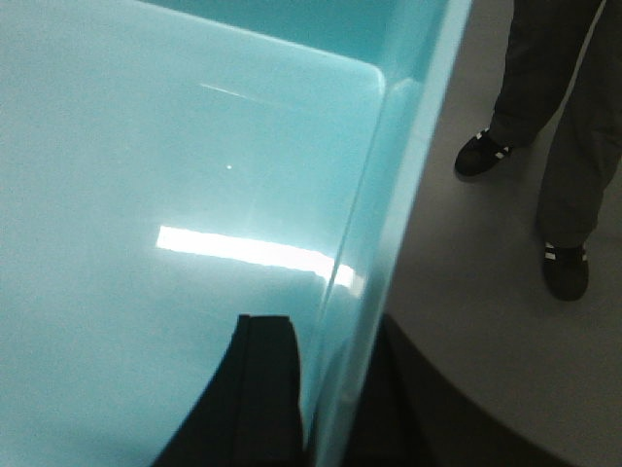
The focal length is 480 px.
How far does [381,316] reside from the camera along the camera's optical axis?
91 millimetres

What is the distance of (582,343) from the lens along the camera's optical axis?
1.236 meters

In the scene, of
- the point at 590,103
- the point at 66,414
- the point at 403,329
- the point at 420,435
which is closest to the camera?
the point at 420,435

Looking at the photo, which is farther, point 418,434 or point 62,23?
point 62,23

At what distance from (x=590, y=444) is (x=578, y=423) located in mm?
52

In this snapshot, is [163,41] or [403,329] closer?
[163,41]

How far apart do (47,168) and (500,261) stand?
1.244 meters

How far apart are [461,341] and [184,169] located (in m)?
1.155

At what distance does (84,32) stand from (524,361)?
1.261 metres

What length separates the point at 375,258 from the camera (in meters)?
0.092

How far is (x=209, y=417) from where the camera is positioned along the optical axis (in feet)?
0.247

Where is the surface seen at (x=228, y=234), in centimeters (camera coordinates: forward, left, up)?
(18.1, 3.1, -0.7)

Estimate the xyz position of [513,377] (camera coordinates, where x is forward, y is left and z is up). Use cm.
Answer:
(118.8, -49.7, -39.3)

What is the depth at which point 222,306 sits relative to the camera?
0.178 metres

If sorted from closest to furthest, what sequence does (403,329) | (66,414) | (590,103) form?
1. (66,414)
2. (590,103)
3. (403,329)

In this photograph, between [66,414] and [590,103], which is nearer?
[66,414]

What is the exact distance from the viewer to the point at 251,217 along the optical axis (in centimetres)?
18.2

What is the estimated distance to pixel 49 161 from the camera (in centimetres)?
18.5

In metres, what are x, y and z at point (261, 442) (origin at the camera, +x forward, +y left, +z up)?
(0.071, 0.007, -0.033)

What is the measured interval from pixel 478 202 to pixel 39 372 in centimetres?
127.9

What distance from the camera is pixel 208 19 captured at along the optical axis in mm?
198

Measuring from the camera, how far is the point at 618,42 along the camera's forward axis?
2.607ft

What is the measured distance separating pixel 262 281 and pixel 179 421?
0.057 meters
